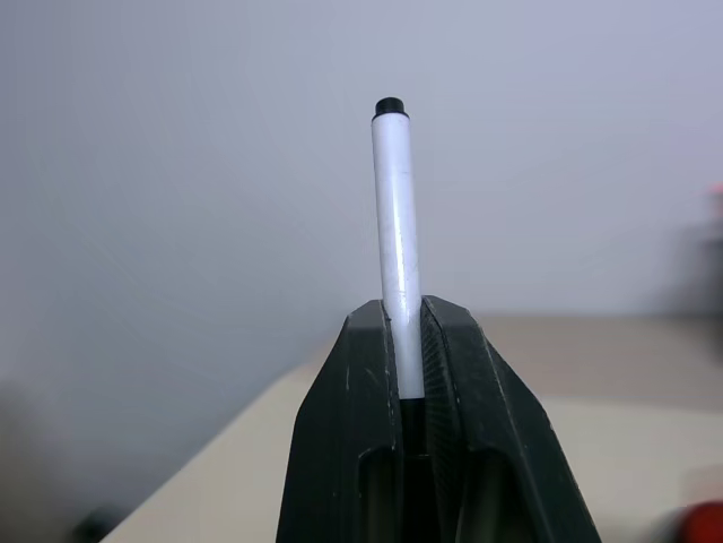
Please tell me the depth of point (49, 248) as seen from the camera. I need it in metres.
Somewhere near 0.871 metres.
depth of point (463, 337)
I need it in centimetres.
That's 7.3 centimetres.
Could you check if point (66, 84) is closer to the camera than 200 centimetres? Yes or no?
Yes.
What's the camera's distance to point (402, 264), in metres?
I'd estimate 0.095 metres.
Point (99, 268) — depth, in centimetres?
It's 84.7 centimetres away.
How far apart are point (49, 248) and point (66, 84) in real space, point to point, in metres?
They're about 0.314 metres apart.
